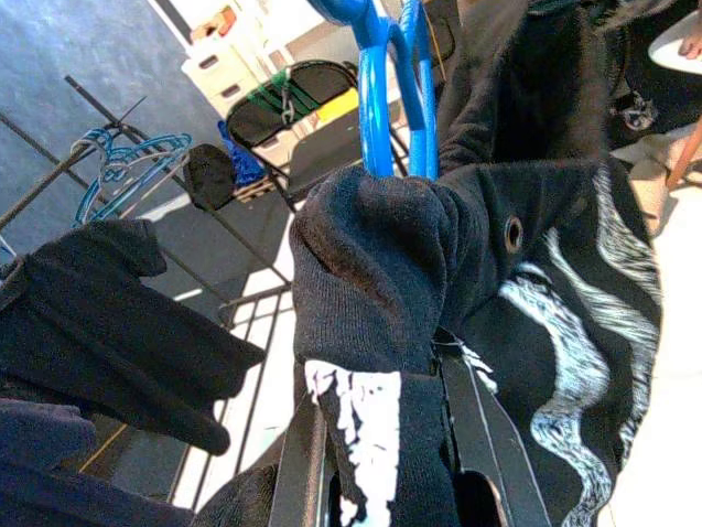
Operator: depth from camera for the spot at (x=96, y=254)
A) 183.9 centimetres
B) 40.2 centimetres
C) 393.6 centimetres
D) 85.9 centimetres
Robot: D) 85.9 centimetres
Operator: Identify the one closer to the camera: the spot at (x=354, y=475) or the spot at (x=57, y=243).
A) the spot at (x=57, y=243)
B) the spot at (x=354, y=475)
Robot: B) the spot at (x=354, y=475)
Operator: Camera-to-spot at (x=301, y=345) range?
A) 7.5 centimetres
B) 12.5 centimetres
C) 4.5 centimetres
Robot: A) 7.5 centimetres
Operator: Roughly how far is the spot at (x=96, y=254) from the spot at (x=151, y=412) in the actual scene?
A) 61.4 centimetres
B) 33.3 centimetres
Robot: B) 33.3 centimetres
